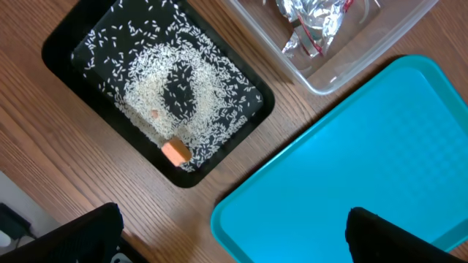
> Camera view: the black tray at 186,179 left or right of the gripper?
Should be left.
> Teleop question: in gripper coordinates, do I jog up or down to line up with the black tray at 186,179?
It's down.
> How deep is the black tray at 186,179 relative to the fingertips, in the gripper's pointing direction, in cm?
22.4 cm ahead.
